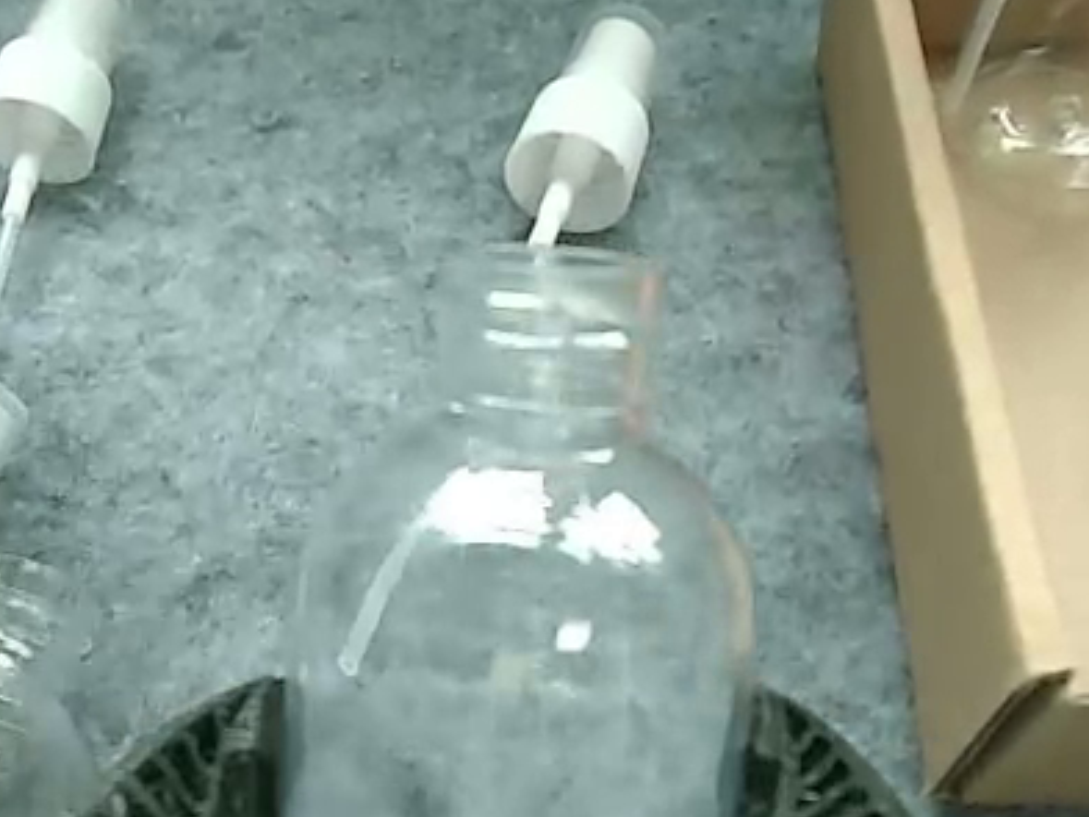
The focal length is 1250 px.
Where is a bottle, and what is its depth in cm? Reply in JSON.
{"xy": [522, 641], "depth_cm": 10.8}
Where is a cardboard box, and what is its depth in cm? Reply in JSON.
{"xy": [1076, 380], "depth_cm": 20.3}
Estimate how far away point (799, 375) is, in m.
0.209
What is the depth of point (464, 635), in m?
0.109
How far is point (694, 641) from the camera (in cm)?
11.1
